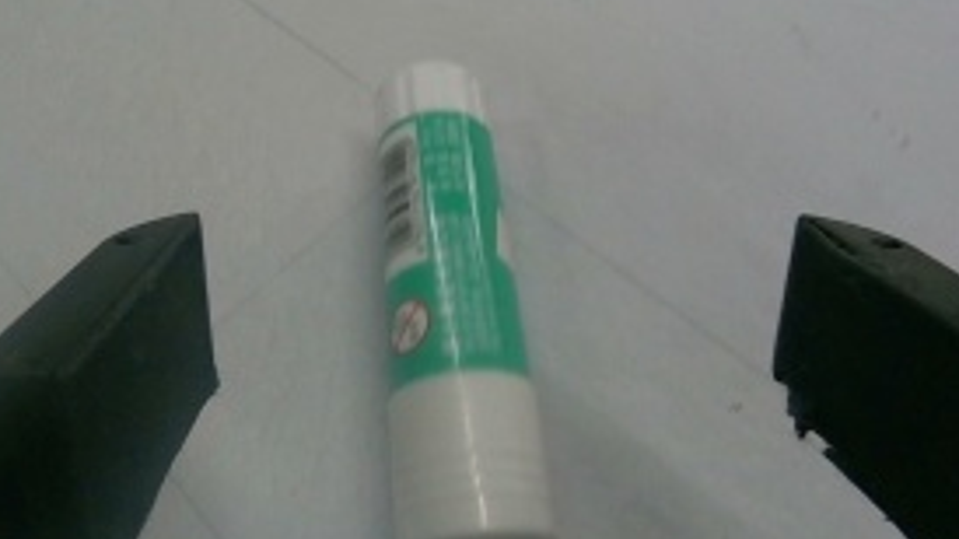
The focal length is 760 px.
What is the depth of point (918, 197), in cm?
16.7
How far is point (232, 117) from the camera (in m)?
0.194
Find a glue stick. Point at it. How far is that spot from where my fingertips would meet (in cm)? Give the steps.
Where the fingertips would meet: pixel (485, 260), depth ≈ 11.2 cm
Glue stick: pixel (470, 502), depth ≈ 11.5 cm
Forward = object depth − fingertip depth = 11.5 − 11.2 = 0.3 cm
Right of the fingertips ≈ -0.2 cm
Down from the fingertips ≈ 3.7 cm
Straight-line distance = √(forward² + right² + down²) = √(0.3² + (-0.2)² + 3.7²) = 3.7 cm
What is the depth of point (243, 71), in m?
0.202
